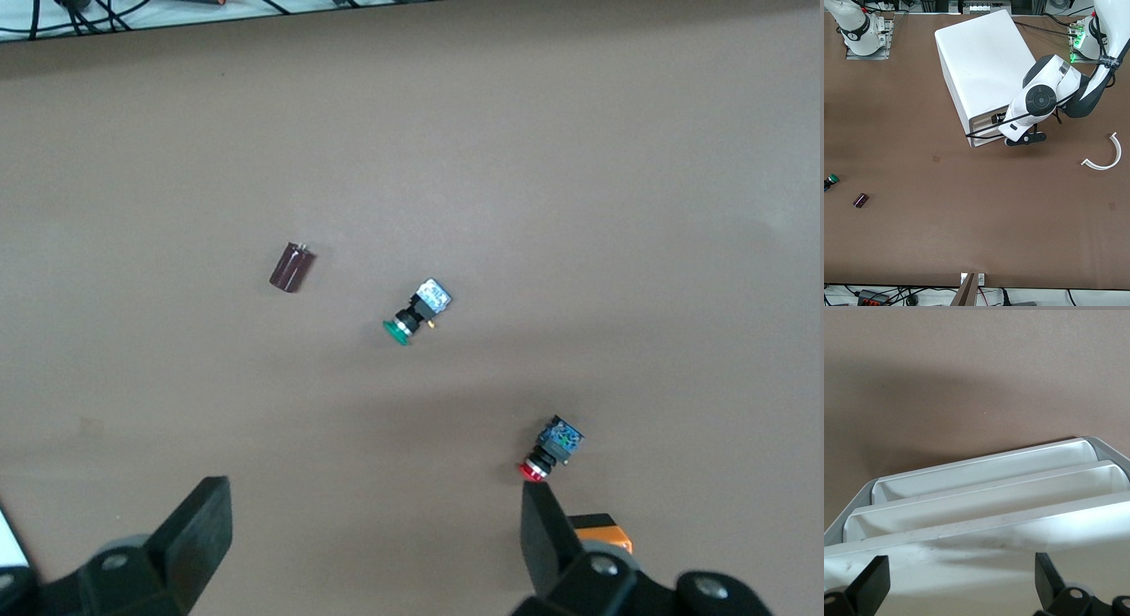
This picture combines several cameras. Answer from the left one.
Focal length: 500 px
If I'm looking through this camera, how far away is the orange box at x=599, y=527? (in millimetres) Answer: The camera is 563 millimetres from the orange box at x=599, y=527.
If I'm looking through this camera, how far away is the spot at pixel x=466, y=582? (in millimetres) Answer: The camera is 604 millimetres from the spot at pixel x=466, y=582.
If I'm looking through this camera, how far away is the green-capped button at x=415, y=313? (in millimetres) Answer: The camera is 558 millimetres from the green-capped button at x=415, y=313.
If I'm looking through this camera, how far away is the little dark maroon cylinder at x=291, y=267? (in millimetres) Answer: The camera is 556 millimetres from the little dark maroon cylinder at x=291, y=267.
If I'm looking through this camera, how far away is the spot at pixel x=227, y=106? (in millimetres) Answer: The camera is 568 millimetres from the spot at pixel x=227, y=106.
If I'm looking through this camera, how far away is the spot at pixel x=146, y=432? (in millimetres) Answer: The camera is 600 millimetres from the spot at pixel x=146, y=432.
